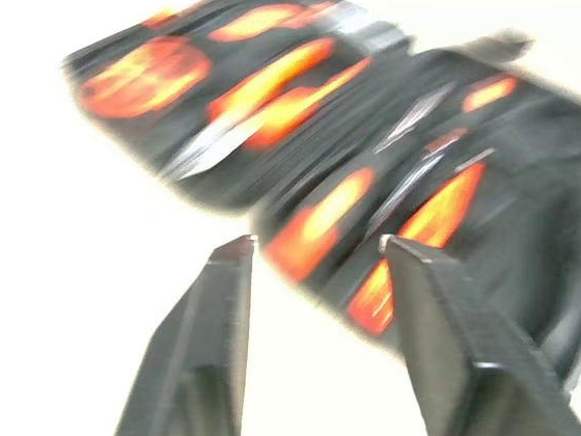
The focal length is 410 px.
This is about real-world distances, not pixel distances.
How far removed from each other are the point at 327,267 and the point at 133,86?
0.469 ft

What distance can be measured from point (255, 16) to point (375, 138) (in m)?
0.137

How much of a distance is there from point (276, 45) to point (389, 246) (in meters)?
0.173

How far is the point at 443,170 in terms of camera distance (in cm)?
20.8

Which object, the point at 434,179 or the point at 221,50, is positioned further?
the point at 221,50

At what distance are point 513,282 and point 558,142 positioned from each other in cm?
11.2

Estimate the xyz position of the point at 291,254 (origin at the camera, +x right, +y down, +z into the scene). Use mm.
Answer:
(0, 16, 177)

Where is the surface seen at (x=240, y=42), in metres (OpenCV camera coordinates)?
(-0.032, -0.111, 0.259)

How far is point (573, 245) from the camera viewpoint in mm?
193

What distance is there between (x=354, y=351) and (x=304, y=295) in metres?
0.031

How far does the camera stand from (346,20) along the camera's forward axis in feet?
0.984

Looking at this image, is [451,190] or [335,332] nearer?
[335,332]

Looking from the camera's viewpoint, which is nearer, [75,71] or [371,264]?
[371,264]

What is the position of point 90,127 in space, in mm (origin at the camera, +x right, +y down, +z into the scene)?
(-109, -50, 222)

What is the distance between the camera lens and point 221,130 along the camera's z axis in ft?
0.681

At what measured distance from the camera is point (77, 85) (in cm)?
21.8

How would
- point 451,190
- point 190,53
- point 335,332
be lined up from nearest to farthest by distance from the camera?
point 335,332 → point 451,190 → point 190,53

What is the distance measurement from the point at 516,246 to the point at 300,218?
0.347ft

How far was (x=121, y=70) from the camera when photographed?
22.6 cm

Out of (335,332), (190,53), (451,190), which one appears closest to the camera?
(335,332)

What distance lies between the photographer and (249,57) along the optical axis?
25.0 centimetres

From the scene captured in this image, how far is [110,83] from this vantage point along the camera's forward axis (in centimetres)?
22.0

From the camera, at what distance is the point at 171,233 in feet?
0.618
